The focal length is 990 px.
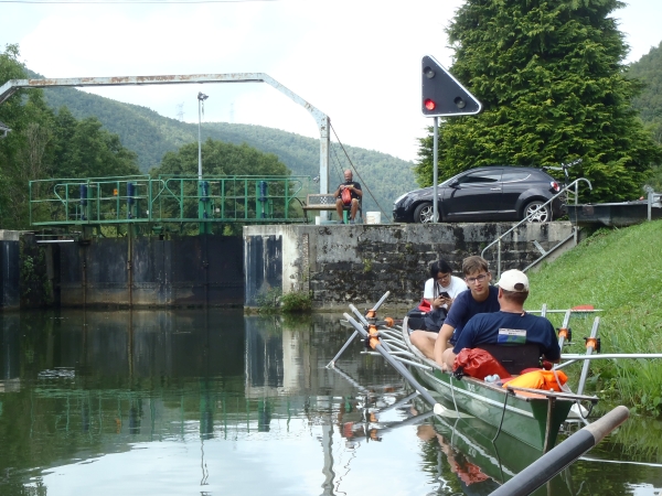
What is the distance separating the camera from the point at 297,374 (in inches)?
488

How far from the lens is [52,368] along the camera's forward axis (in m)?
13.2

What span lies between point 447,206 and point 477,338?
1519 centimetres

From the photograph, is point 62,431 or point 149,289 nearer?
point 62,431

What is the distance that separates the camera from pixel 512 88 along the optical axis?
2942 cm

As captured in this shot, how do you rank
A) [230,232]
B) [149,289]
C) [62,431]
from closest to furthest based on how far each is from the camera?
[62,431] < [149,289] < [230,232]

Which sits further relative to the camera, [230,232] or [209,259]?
[230,232]

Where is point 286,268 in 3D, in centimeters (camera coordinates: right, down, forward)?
(-101, 46, 2236)

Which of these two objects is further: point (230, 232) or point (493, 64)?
point (230, 232)

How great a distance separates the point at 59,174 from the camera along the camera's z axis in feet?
179

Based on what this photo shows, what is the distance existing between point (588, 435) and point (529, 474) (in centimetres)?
24

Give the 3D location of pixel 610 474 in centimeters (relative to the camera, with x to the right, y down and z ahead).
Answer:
(188, 152, 665)

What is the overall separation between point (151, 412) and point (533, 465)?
7001 millimetres

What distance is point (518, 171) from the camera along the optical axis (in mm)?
21906

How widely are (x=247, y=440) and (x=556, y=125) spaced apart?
22.3 meters

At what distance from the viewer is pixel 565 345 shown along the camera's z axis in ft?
31.8

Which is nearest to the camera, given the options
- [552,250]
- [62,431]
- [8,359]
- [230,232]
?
[62,431]

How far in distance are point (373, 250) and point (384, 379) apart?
10.4 m

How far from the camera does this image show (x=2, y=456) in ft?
24.5

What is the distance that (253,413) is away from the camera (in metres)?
9.51

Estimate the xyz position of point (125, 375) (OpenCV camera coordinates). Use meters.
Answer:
(-2.62, 1.62, 12.62)

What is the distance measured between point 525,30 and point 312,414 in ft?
73.4

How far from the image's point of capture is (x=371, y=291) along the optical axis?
22125 mm
